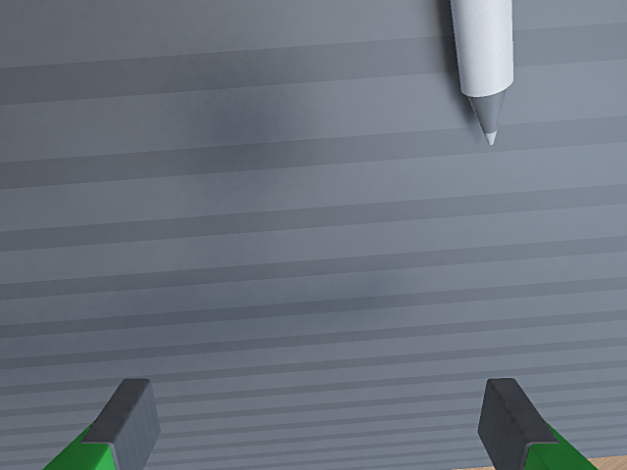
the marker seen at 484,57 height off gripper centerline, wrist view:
9.4 centimeters up
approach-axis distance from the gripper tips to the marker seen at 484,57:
4.5 centimeters
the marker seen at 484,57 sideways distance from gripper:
5.1 centimeters right
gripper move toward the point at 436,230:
5.9 centimeters right / 2.1 centimeters up / 9.3 centimeters forward
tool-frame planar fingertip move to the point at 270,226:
2.2 centimeters left / 2.5 centimeters up
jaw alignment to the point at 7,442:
27.0 centimeters left / 20.0 centimeters down
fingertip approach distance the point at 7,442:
16.1 centimeters
